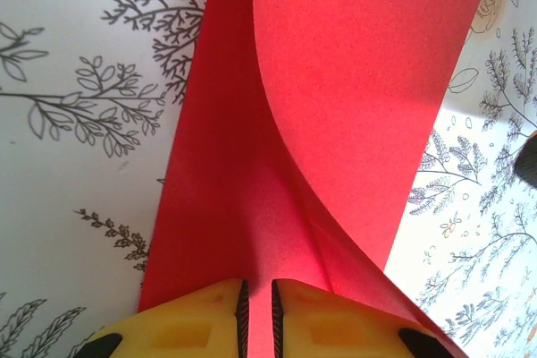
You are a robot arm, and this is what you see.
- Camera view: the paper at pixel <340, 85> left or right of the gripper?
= right
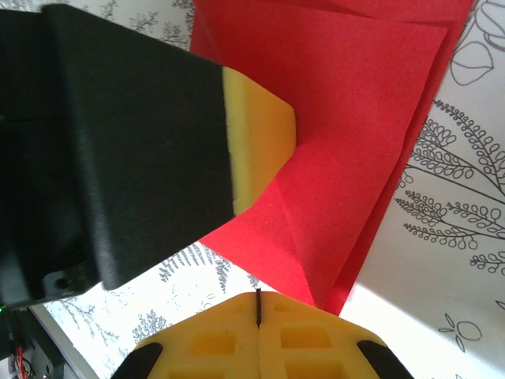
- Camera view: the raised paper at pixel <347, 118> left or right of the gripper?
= right
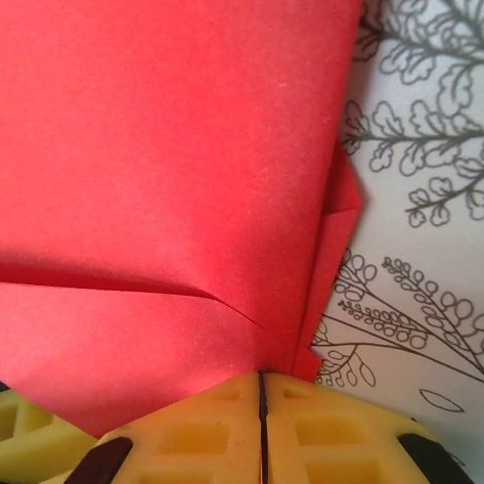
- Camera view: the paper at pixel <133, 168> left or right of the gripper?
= left
